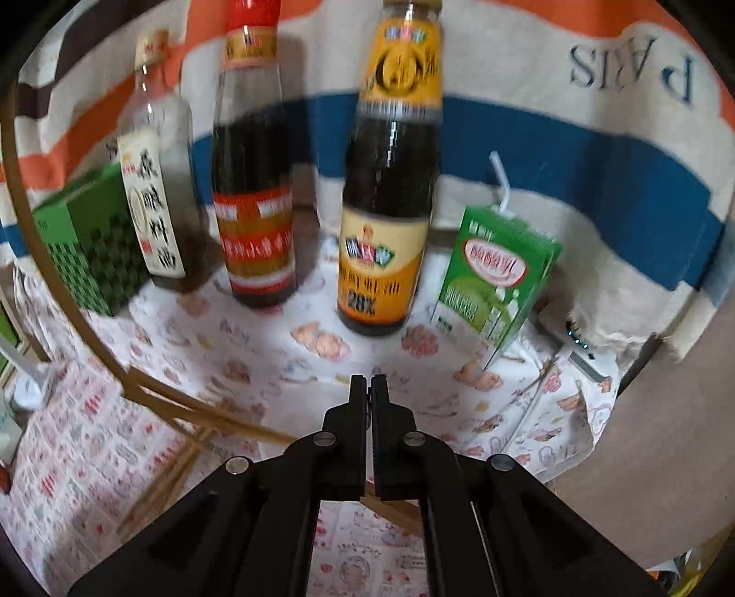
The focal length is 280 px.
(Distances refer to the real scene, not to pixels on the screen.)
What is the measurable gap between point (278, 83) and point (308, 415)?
0.258m

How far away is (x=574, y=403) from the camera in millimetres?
217

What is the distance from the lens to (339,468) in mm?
70

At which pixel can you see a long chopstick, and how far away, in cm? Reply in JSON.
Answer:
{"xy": [170, 475], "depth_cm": 21.5}

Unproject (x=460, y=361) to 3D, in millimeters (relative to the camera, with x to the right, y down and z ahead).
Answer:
(73, 41, 211)

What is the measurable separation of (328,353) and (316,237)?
0.422 feet

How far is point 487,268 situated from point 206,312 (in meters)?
0.230

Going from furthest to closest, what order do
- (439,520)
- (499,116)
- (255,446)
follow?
(255,446) → (499,116) → (439,520)

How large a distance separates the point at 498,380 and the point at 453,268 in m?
0.101

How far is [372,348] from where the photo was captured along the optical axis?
0.214 m

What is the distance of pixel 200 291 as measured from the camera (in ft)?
0.786

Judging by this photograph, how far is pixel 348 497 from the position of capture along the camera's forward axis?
6.5 cm

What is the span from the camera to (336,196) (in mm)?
192

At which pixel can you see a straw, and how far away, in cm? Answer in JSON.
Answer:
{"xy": [503, 182], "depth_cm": 16.2}

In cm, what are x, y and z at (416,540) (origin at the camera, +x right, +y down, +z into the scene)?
(4.8, 22.9, 20.7)

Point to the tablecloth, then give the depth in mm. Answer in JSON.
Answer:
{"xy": [257, 349], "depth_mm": 221}

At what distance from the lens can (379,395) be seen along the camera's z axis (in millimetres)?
106

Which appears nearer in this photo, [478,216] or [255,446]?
[478,216]

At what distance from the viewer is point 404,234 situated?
6.36 inches

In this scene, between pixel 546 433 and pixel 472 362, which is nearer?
pixel 472 362
